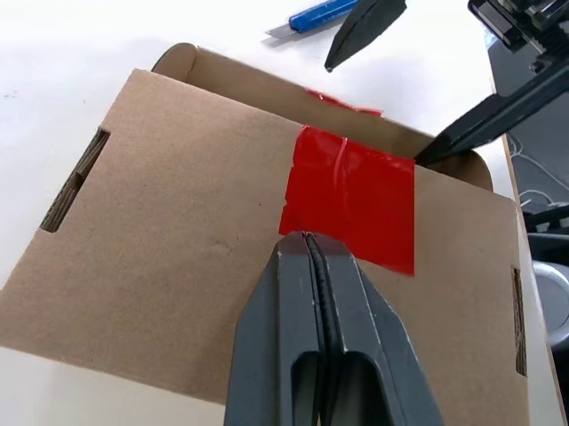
The camera is separated from pixel (x=389, y=250) by 11.5 cm.
The distance of pixel (x=212, y=390) from pixel (x=454, y=365) is about 7.0 cm.
As far as I can tell, pixel (x=454, y=365) is 10.1 cm from the camera.
